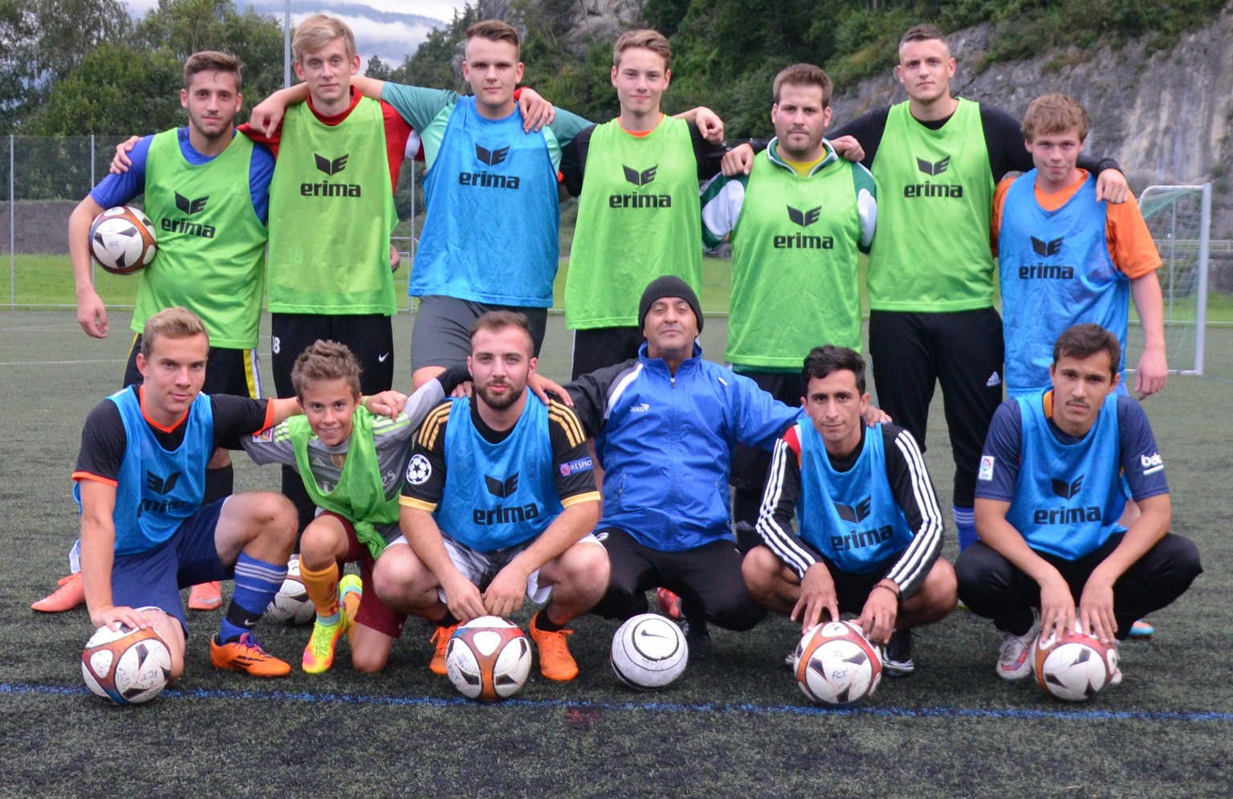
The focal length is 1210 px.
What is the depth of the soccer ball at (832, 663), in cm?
339.5
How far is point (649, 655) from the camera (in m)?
3.561
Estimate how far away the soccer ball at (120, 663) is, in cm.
330.5
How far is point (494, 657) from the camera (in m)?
3.432
